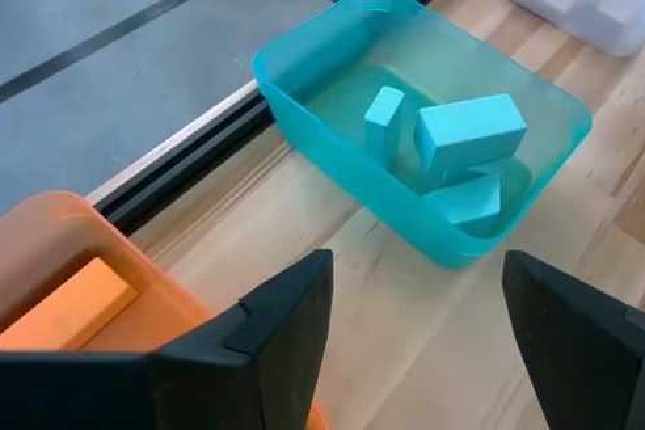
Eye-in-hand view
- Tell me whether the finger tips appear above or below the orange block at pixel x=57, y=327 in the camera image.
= above
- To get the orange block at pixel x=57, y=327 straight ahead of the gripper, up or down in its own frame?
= down
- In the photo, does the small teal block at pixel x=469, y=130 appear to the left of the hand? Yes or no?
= no
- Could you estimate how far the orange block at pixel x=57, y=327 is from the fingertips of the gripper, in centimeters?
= 21.6
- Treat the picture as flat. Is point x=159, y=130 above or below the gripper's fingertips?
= above
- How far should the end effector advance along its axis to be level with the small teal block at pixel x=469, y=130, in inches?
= 6.0
